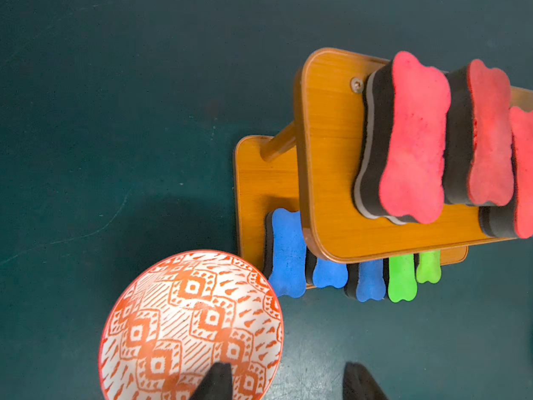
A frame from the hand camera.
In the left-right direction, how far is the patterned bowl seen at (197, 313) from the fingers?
72 mm to the left.
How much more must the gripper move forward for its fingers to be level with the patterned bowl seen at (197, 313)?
Approx. 110 mm.
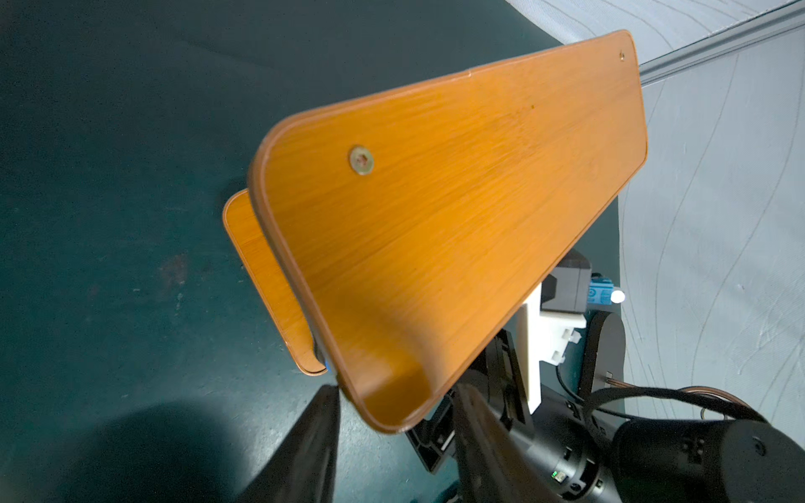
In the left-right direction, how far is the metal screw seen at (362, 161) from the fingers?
10 mm to the left.
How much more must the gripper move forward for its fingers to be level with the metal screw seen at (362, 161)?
Approx. 18 mm.
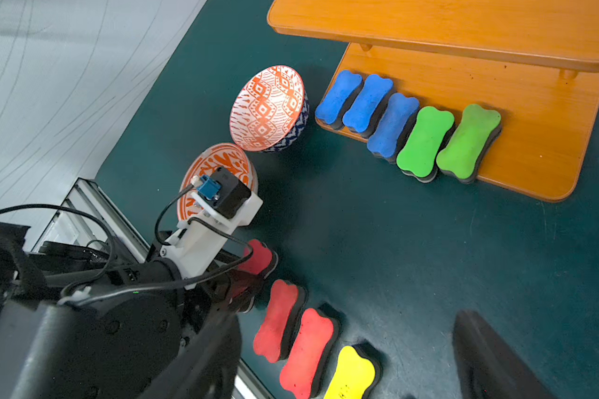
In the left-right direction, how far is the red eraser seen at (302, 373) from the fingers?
36 mm to the left.
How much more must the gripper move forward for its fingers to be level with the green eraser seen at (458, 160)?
Approx. 214 mm.
